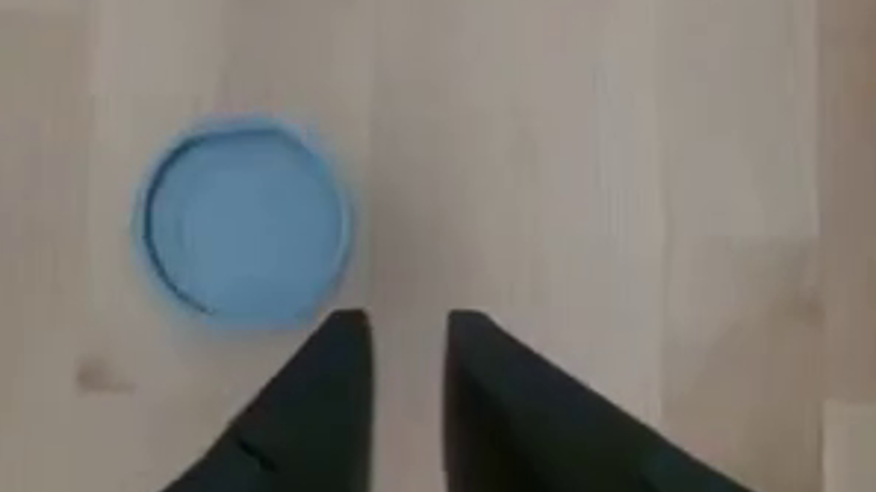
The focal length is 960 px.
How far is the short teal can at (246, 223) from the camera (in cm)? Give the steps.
Actual size ~ 6.6 cm
Edges: (137, 223), (352, 223)
Apparent size = 352 - 137 = 215 px
Depth = focal length * actual size / apparent size = 960 * 6.6 / 215 = 29.5 cm
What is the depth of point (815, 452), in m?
0.292
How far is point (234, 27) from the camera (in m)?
0.325
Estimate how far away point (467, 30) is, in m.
0.316
